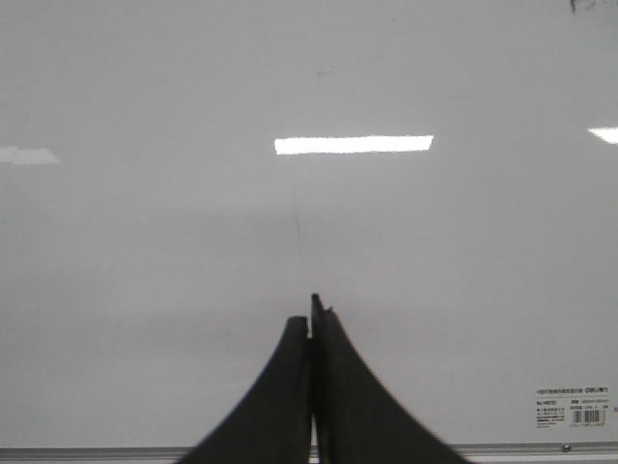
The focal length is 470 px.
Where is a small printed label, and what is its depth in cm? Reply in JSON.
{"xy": [571, 405], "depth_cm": 32.4}
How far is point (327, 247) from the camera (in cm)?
31.5
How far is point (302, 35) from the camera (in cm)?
30.5
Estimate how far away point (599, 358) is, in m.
0.320
